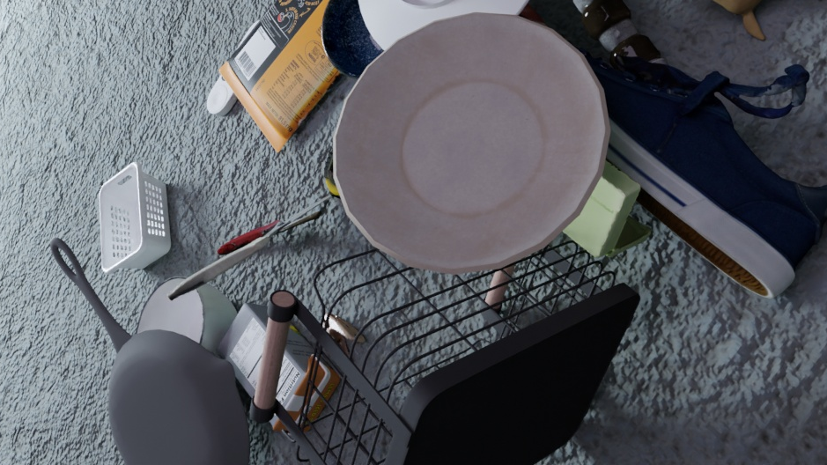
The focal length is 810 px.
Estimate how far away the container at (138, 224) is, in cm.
102.1
